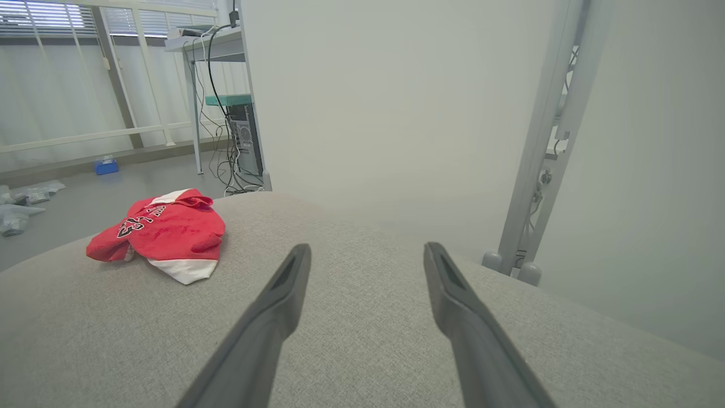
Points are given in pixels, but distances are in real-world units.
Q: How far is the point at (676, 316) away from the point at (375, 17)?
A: About 76.7 centimeters.
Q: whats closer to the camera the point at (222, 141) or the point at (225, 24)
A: The point at (225, 24).
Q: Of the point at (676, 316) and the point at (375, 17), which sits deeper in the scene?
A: The point at (375, 17).
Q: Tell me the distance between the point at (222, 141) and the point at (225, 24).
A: About 109.4 centimeters.
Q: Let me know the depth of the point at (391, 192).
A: About 72.0 centimeters.
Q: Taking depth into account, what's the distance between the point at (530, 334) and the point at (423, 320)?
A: About 9.1 centimeters.
